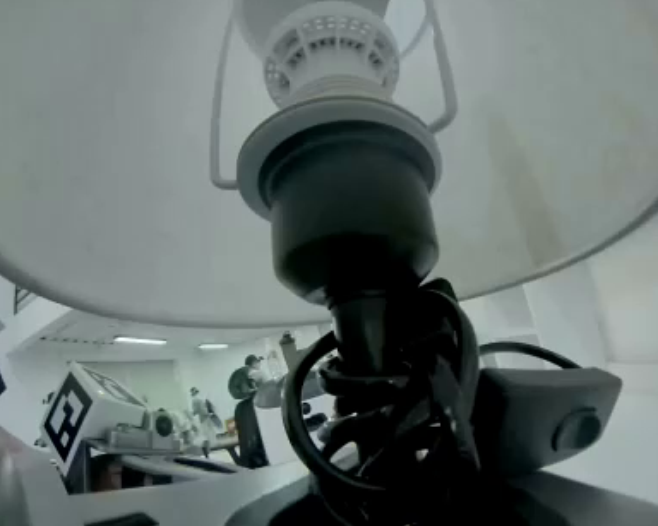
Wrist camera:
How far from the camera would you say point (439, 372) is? 0.055m
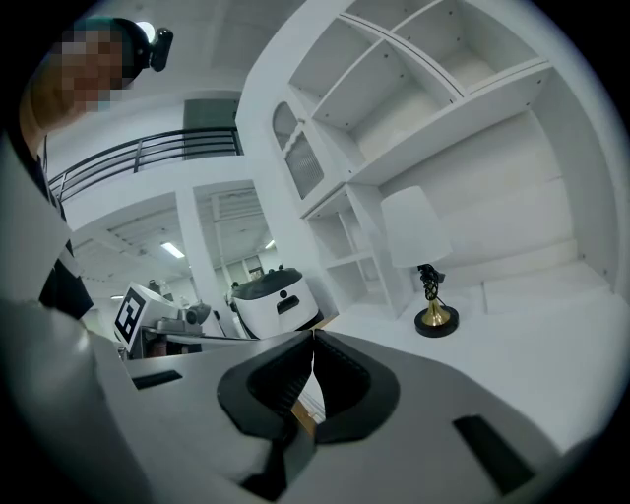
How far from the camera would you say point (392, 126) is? 0.456m
